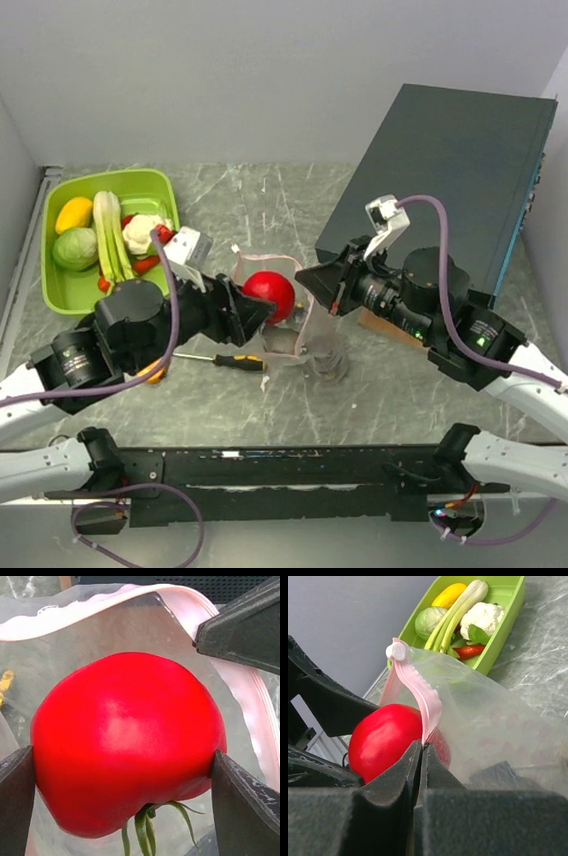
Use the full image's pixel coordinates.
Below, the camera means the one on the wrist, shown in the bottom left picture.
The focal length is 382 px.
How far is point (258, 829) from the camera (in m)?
0.09
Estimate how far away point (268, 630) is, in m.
0.16
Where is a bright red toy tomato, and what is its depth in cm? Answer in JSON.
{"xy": [127, 739], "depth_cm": 12.7}
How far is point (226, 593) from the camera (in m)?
0.31
